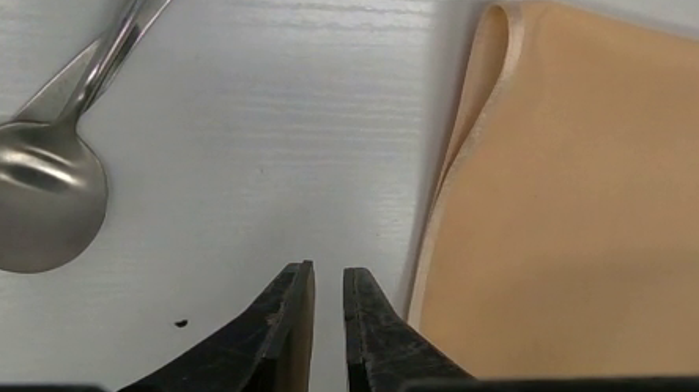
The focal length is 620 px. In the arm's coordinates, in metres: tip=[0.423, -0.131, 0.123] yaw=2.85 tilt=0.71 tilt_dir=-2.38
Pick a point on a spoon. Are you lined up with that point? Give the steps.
Spoon: pixel (25, 199)
Spot straight below the gripper: (229, 177)
Gap right in the image ≈ -0.073 m
Gap up in the image ≈ 0.004 m
Image right, in the arm's axes = (cos(yaw), sin(yaw)) = (cos(2.85), sin(2.85)) = (-0.958, 0.287)
Image up, in the arm's axes = (-sin(yaw), cos(yaw)) = (-0.287, -0.958)
Move = gap right × image right + gap up × image up = -0.073 × (-0.958, 0.287) + 0.004 × (-0.287, -0.958) = (0.069, -0.025) m
Target = tip + move = (0.423, -0.131) + (0.069, -0.025) = (0.492, -0.156) m
Length of the move = √(0.069² + (-0.025)²) = 0.073 m
Lined up (within 0.02 m)? 0.073 ≥ 0.02, so no
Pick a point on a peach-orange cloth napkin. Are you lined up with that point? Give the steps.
Peach-orange cloth napkin: pixel (621, 159)
Spot straight below the gripper: (229, 177)
Gap right in the image ≈ 0.207 m
Gap up in the image ≈ -0.011 m (as if seen from straight overhead; perspective puts the point's pixel above the landing spot)
Image right, in the arm's axes = (cos(yaw), sin(yaw)) = (cos(2.85), sin(2.85)) = (-0.958, 0.287)
Image up, in the arm's axes = (-sin(yaw), cos(yaw)) = (-0.287, -0.958)
Move = gap right × image right + gap up × image up = 0.207 × (-0.958, 0.287) + (-0.011) × (-0.287, -0.958) = (-0.195, 0.070) m
Target = tip + move = (0.423, -0.131) + (-0.195, 0.070) = (0.228, -0.061) m
Length of the move = √((-0.195)² + 0.070²) = 0.207 m
Lined up (within 0.02 m)? 0.207 ≥ 0.02, so no
